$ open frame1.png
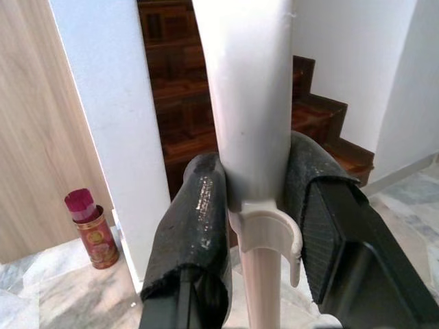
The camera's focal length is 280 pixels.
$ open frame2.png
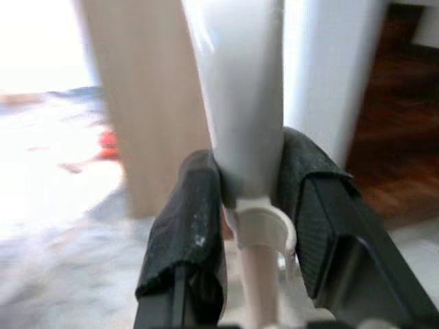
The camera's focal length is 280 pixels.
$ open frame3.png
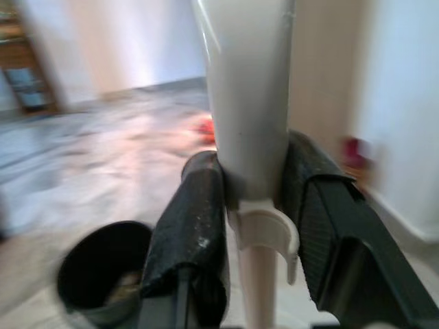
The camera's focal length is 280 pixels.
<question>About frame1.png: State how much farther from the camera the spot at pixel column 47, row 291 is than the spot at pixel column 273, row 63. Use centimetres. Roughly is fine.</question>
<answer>92 cm behind.</answer>
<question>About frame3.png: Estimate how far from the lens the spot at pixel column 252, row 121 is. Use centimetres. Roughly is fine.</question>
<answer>7 cm.</answer>
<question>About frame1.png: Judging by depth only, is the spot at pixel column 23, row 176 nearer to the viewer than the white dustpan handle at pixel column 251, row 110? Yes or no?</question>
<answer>no</answer>
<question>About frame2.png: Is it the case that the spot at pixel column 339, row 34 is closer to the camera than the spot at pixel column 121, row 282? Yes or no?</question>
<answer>yes</answer>
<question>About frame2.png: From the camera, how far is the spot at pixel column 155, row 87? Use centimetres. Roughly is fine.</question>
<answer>The depth is 92 cm.</answer>
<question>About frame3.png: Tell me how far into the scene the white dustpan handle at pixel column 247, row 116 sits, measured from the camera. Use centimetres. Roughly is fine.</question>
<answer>The camera is 7 cm from the white dustpan handle at pixel column 247, row 116.</answer>
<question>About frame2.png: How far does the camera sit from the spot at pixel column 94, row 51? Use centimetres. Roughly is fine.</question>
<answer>The spot at pixel column 94, row 51 sits about 86 cm away.</answer>
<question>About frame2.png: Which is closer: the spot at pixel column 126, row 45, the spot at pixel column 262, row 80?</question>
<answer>That would be the spot at pixel column 262, row 80.</answer>
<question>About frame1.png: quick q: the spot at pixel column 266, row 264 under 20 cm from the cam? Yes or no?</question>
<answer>yes</answer>
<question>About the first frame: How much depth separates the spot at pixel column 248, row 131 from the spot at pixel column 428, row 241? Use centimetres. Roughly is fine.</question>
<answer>It's 101 cm deeper.</answer>
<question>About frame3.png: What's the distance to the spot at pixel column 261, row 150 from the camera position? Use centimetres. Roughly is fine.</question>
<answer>The spot at pixel column 261, row 150 sits about 7 cm away.</answer>
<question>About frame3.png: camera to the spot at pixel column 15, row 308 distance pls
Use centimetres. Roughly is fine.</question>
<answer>95 cm, roughly.</answer>
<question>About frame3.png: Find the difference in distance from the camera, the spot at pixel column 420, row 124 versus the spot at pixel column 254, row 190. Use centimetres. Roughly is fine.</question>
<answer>75 cm behind.</answer>
